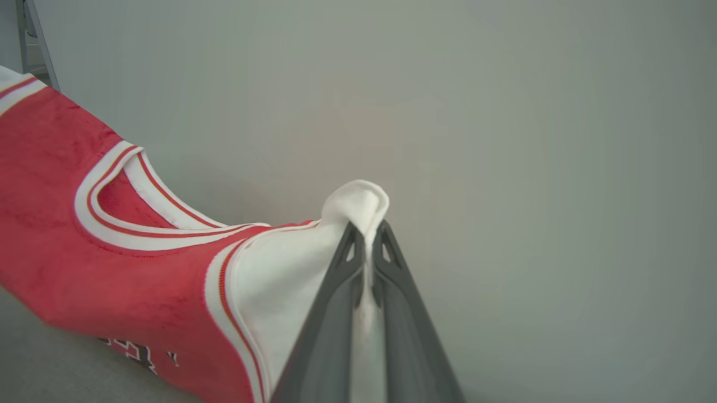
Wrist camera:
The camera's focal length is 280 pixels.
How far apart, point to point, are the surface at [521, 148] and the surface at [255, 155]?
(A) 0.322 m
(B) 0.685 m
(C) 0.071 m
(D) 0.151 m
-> A
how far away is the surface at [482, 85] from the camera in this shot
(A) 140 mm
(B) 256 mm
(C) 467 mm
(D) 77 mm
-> B
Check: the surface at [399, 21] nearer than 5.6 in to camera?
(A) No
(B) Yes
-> A
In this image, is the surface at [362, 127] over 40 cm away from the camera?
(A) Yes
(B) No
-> B
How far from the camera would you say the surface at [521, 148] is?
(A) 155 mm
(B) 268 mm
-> B
